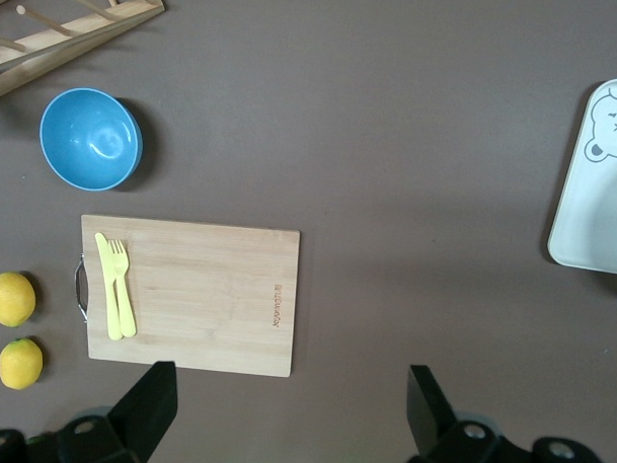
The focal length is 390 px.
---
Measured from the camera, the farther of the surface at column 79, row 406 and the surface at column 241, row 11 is the surface at column 79, row 406.
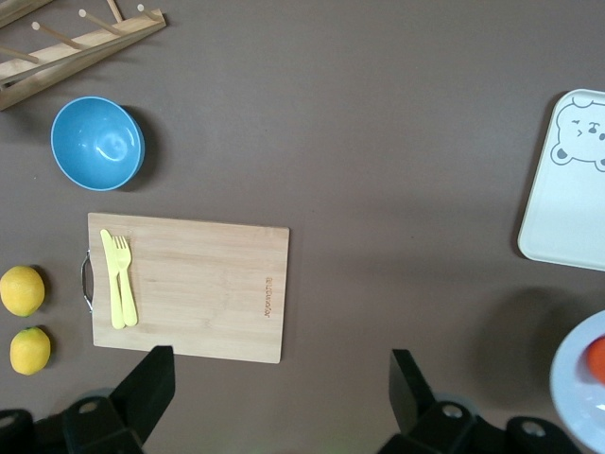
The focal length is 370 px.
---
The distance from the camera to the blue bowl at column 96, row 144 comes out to 57.0 centimeters.
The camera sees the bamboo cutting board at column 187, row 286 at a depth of 61.4 centimeters.
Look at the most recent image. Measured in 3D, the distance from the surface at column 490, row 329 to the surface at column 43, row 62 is 80.2 centimeters.
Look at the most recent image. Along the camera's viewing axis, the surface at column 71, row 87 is 56.9 centimeters out.
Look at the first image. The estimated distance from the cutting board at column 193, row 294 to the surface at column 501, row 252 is 47.5 centimeters.
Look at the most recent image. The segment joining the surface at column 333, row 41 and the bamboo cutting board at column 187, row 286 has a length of 45.1 centimeters.
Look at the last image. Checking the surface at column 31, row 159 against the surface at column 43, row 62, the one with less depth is the surface at column 43, row 62.
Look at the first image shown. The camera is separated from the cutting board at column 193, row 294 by 61.1 centimeters.
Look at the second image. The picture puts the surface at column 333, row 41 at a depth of 54.4 centimeters.
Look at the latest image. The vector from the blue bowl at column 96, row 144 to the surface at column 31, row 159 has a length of 12.3 centimeters.
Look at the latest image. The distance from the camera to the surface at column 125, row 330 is 63.5 centimeters.
